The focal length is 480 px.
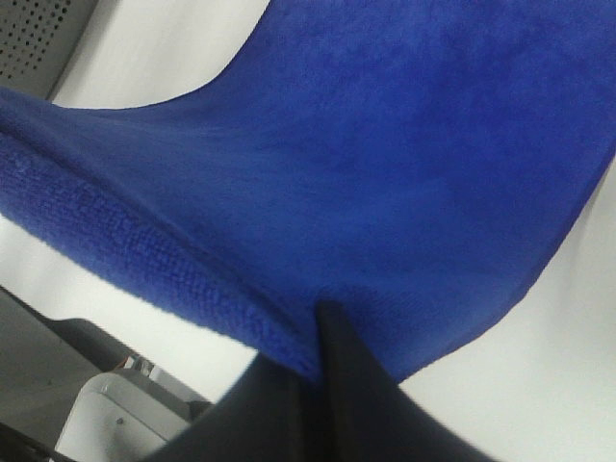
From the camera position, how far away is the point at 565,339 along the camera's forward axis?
1.194ft

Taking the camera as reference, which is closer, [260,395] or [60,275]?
[260,395]

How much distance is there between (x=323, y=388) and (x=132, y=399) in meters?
0.69

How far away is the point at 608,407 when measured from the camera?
1.150 feet

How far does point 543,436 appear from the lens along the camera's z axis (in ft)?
1.19

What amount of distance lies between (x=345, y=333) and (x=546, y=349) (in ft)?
1.08

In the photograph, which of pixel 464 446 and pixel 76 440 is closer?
pixel 464 446

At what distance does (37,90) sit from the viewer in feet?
1.75

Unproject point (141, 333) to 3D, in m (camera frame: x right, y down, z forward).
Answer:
(-0.167, 0.119, 0.484)

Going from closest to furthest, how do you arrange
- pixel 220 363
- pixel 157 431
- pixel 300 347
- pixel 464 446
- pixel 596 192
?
pixel 464 446 → pixel 300 347 → pixel 596 192 → pixel 220 363 → pixel 157 431

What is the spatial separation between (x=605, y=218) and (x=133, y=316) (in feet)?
1.41

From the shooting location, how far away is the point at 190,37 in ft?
1.62

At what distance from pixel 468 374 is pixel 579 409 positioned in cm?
7.9

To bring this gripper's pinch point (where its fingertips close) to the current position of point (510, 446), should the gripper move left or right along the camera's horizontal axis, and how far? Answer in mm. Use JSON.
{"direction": "right", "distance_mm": 153}

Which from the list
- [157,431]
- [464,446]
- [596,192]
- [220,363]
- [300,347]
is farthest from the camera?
[157,431]

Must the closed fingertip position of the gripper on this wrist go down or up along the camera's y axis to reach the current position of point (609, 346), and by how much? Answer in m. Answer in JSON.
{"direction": "down", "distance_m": 0.065}

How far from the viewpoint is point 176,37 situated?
499mm

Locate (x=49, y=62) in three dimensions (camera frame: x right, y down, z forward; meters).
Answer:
(-0.281, -0.166, 0.529)

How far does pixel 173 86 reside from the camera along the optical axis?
1.623 ft

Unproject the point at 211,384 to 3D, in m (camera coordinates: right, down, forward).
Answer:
(-0.091, 0.160, 0.454)

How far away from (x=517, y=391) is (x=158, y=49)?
1.509ft

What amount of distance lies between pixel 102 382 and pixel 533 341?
602mm

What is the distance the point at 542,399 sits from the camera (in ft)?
1.20

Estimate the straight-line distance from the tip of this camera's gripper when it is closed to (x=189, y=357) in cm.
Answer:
37.7

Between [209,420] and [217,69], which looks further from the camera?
[217,69]

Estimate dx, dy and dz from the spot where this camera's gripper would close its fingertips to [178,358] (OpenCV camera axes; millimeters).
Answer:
(-125, 108, 347)

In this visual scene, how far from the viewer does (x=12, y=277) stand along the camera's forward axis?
54.5cm
